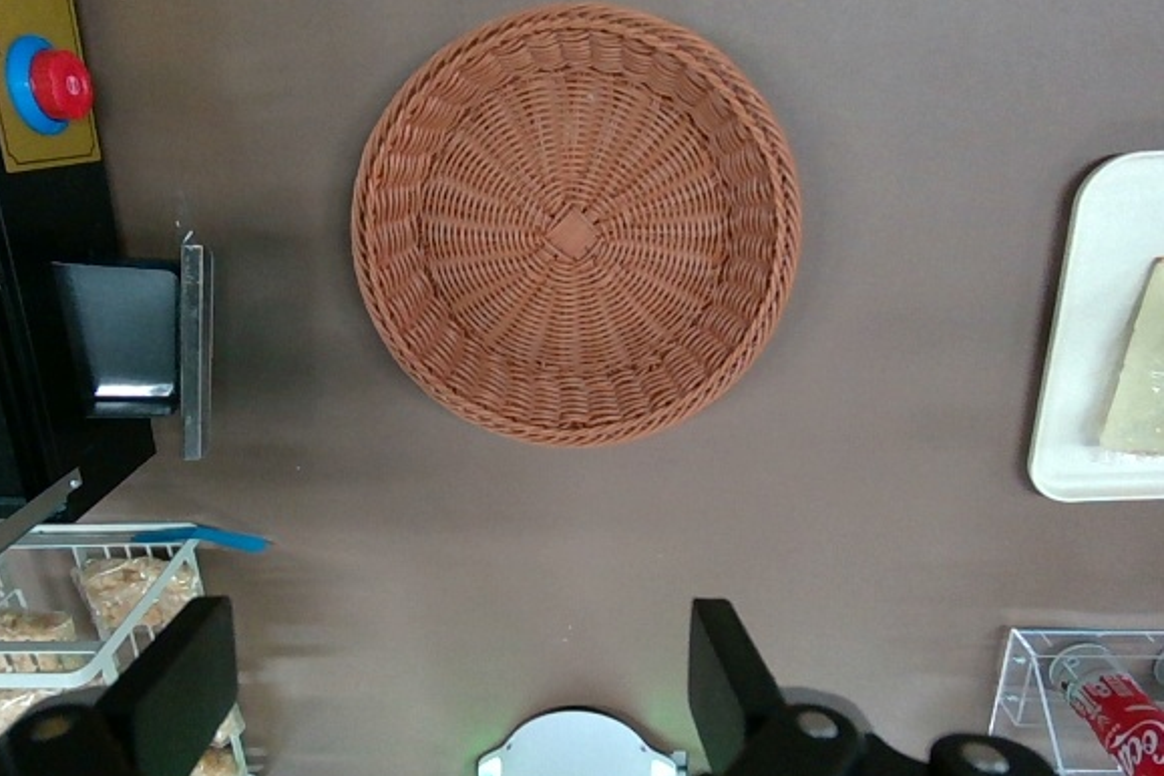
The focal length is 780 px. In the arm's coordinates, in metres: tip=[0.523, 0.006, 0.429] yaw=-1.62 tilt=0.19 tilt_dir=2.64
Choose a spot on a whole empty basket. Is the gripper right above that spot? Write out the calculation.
Whole empty basket: pixel (579, 222)
Spot straight below the gripper: (553, 242)
Error right in the image: about 0.018 m
Error up in the image: about 0.016 m
Image right, in the arm's axes = (cos(yaw), sin(yaw)) = (cos(-1.62), sin(-1.62)) = (-0.049, -0.999)
Image up, in the arm's axes = (-sin(yaw), cos(yaw)) = (0.999, -0.049)
Move = error right * image right + error up * image up = 0.018 * (-0.049, -0.999) + 0.016 * (0.999, -0.049) = (0.015, -0.019) m
Goal = tip + move = (0.523, 0.006) + (0.015, -0.019) = (0.538, -0.013) m
Distance to move = sqrt(0.015^2 + (-0.019)^2) = 0.024 m
Lined up (within 0.02 m)? 0.024 >= 0.02, so no
